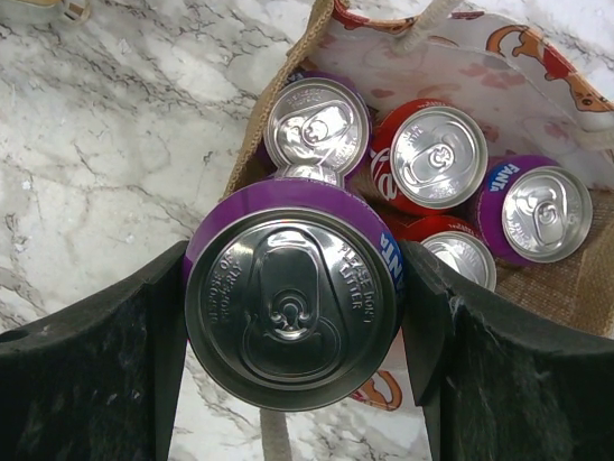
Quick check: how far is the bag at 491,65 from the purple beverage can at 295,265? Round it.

16 centimetres

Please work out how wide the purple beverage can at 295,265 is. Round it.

6 centimetres

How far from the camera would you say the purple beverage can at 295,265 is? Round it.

11 centimetres

